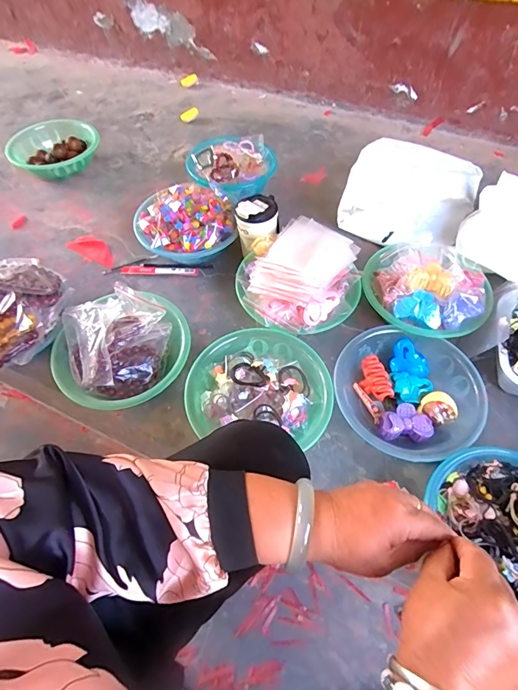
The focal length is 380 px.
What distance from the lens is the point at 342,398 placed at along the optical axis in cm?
64.9

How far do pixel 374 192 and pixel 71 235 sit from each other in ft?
2.46

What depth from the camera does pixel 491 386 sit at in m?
0.71

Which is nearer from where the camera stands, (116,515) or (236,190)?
(116,515)

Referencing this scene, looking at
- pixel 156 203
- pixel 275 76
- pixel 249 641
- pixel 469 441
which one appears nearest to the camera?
pixel 469 441

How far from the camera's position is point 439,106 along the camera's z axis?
1154 mm

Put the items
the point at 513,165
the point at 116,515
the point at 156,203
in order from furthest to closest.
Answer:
the point at 513,165
the point at 156,203
the point at 116,515

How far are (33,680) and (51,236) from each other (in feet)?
3.15

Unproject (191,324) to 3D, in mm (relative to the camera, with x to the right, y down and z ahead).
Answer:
(-139, -42, 791)

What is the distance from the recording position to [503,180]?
84.5cm

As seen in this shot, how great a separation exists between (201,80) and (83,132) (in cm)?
53.3

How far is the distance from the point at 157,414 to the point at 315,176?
76.2cm

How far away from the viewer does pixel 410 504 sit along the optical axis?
313mm

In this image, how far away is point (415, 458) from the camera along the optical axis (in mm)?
577

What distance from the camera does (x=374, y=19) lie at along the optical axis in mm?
1047

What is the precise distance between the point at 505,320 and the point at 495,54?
32.06 inches

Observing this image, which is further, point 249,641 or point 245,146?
point 245,146

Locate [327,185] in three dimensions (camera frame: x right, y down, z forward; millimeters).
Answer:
(181, -424, 1016)

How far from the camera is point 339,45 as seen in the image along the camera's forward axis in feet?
3.71

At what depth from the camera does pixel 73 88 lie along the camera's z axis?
1.43m

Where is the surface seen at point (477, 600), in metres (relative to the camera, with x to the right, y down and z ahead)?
(0.140, 0.164, 0.246)

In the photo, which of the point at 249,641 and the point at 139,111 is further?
the point at 139,111

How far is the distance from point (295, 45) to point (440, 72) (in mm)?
439
